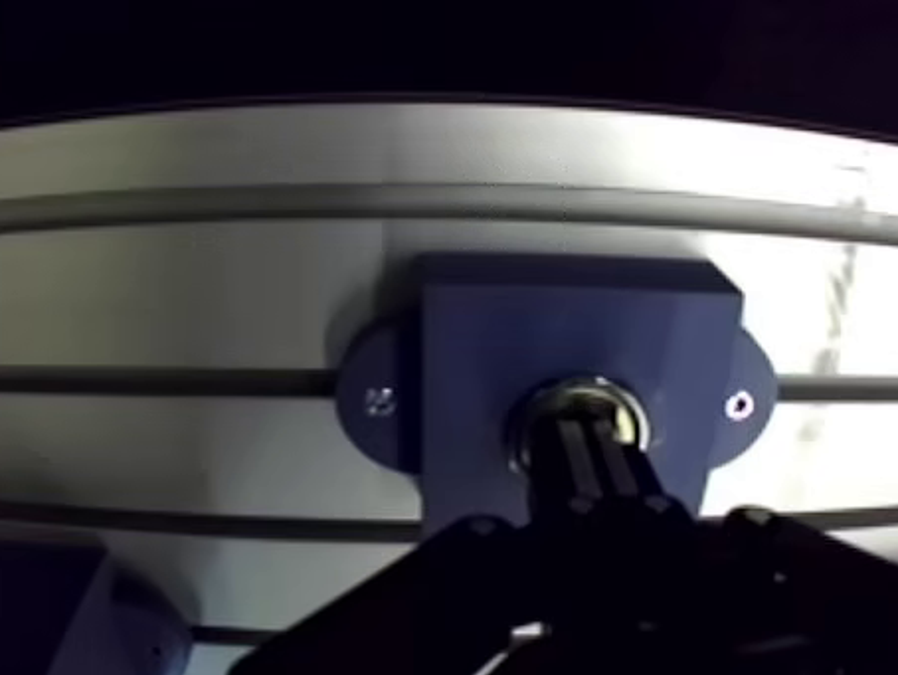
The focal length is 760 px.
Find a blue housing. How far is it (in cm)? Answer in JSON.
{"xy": [574, 315], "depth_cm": 16.7}
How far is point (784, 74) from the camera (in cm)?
17.0
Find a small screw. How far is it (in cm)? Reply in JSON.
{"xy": [382, 400], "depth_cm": 19.3}
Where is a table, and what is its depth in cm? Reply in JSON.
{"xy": [109, 276], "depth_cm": 18.6}
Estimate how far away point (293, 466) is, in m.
0.214
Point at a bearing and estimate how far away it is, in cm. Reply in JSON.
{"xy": [580, 398], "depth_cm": 17.3}
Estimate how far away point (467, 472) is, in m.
0.185
